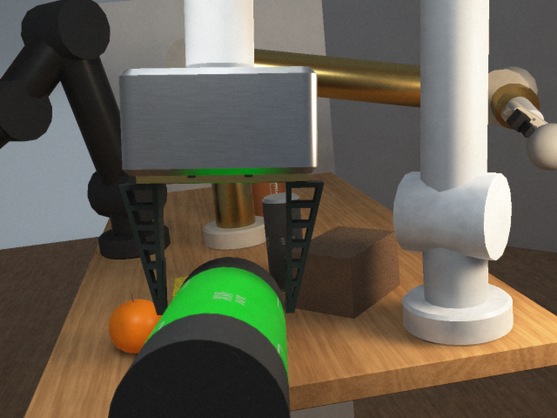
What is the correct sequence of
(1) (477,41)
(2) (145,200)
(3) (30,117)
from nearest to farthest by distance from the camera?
(1) (477,41) < (3) (30,117) < (2) (145,200)

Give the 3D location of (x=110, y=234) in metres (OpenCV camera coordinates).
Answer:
(-0.312, 0.048, 1.209)

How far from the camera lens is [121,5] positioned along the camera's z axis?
5.419 ft

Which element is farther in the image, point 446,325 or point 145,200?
point 145,200

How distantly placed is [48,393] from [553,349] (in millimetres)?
542

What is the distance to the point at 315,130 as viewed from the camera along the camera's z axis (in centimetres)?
38.3

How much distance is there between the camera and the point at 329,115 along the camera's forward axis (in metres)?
1.795

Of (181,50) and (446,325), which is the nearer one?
(446,325)

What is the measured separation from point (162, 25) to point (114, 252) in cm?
75.3

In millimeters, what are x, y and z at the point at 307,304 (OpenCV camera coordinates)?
(38, 124, 843)

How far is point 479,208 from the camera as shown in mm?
664

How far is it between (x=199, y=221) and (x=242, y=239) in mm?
273

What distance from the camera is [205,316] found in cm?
29.9

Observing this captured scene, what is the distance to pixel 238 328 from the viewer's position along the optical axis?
0.291 metres

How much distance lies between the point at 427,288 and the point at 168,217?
843 millimetres

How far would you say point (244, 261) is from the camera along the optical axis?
0.440 m

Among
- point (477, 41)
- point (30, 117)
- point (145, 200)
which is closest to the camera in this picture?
point (477, 41)

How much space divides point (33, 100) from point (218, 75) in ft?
2.563

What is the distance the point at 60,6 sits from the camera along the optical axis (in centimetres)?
101.6

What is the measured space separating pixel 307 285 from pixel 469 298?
21.1 centimetres

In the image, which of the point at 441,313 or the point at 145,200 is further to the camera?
the point at 145,200

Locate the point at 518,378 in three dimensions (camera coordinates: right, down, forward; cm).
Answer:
(90.5, 63.9, 245.3)

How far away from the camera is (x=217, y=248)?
1158 mm
